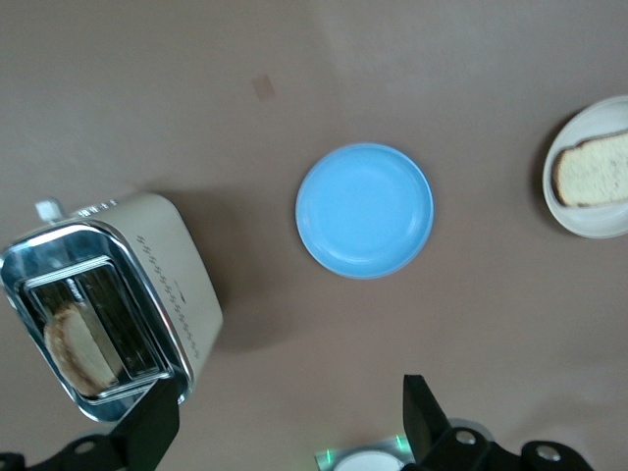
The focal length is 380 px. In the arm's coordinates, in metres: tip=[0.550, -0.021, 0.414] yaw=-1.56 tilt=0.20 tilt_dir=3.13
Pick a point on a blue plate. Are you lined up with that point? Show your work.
Blue plate: at (365, 205)
Where the gripper would land: (310, 201)
Gap right in the image ≈ 0.081 m
Gap up in the image ≈ -0.009 m
Image right, in the arm's axes = (cos(yaw), sin(yaw)) = (cos(-1.56), sin(-1.56)) = (0.011, -1.000)
Image up, in the arm's axes = (-sin(yaw), cos(yaw)) = (1.000, 0.011)
Move = gap right × image right + gap up × image up = 0.081 × (0.011, -1.000) + (-0.009) × (1.000, 0.011) = (-0.008, -0.081) m
New position = tip + move = (0.550, -0.021) + (-0.008, -0.081) = (0.542, -0.102) m
Distance to move = √((-0.008)² + (-0.081)²) = 0.081 m
Lined up (within 0.02 m)? 0.081 ≥ 0.02, so no
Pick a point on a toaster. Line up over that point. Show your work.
Toaster: at (123, 262)
Where the gripper would land: (310, 201)
Gap right in the image ≈ -0.196 m
Gap up in the image ≈ -0.027 m
Image right, in the arm's axes = (cos(yaw), sin(yaw)) = (cos(-1.56), sin(-1.56)) = (0.011, -1.000)
Image up, in the arm's axes = (-sin(yaw), cos(yaw)) = (1.000, 0.011)
Move = gap right × image right + gap up × image up = -0.196 × (0.011, -1.000) + (-0.027) × (1.000, 0.011) = (-0.029, 0.196) m
New position = tip + move = (0.550, -0.021) + (-0.029, 0.196) = (0.521, 0.175) m
Distance to move = √((-0.029)² + 0.196²) = 0.198 m
Lined up before moving (within 0.02 m)? 0.198 ≥ 0.02, so no
